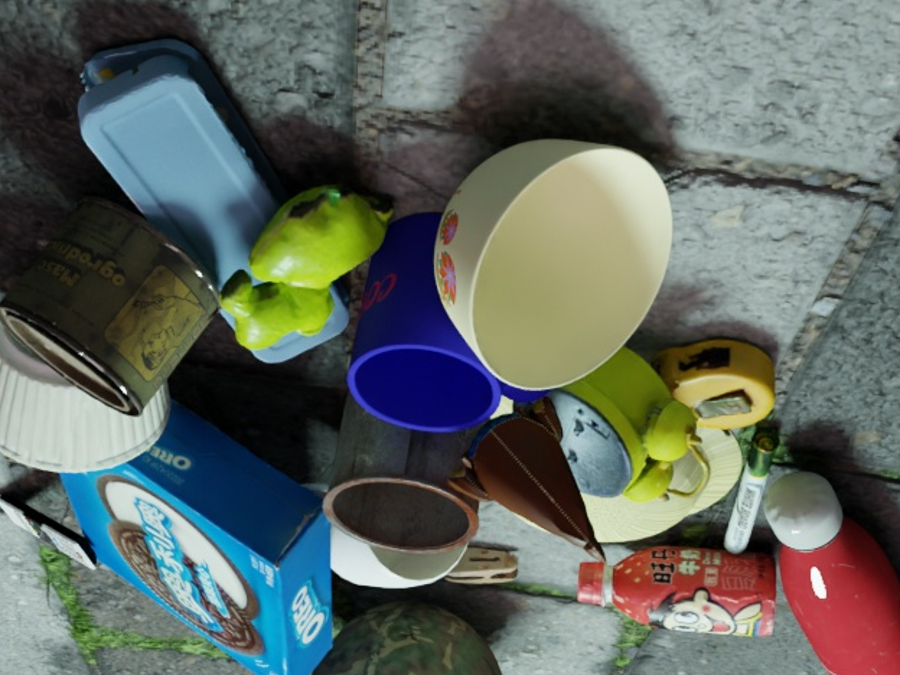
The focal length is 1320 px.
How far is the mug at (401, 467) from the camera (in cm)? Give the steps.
Edges: (323, 502), (477, 502)
Actual size ≈ 9.2 cm
Size in pixels = 477 − 323 = 154 px
Depth = focal length × actual size ÷ size in pixels = 1320 × 9.2 ÷ 154 = 78.9 cm
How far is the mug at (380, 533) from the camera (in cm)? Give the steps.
Edges: (330, 531), (476, 531)
Actual size ≈ 9.5 cm
Size in pixels = 476 − 330 = 146 px
Depth = focal length × actual size ÷ size in pixels = 1320 × 9.5 ÷ 146 = 85.9 cm
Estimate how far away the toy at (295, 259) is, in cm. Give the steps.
Edges: (354, 192), (244, 348)
Actual size ≈ 9.7 cm
Size in pixels = √((354 − 244)² + (348 − 192)²) = 191 px
Depth = focal length × actual size ÷ size in pixels = 1320 × 9.7 ÷ 191 = 67.0 cm
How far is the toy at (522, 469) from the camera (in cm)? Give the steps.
Edges: (542, 399), (597, 560)
Actual size ≈ 9.2 cm
Size in pixels = √((597 − 542)² + (560 − 399)²) = 170 px
Depth = focal length × actual size ÷ size in pixels = 1320 × 9.2 ÷ 170 = 71.4 cm
